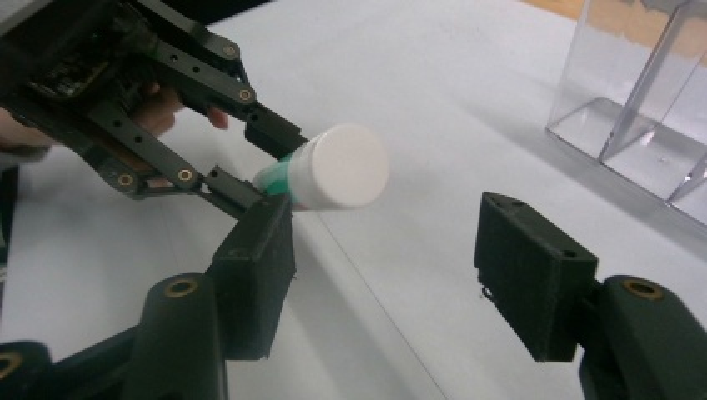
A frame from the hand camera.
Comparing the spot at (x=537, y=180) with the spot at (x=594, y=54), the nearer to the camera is the spot at (x=594, y=54).
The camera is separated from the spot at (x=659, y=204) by 7.9 inches.
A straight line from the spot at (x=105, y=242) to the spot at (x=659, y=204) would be 13.8 inches long.
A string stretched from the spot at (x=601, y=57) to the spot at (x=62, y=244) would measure 14.4 inches.
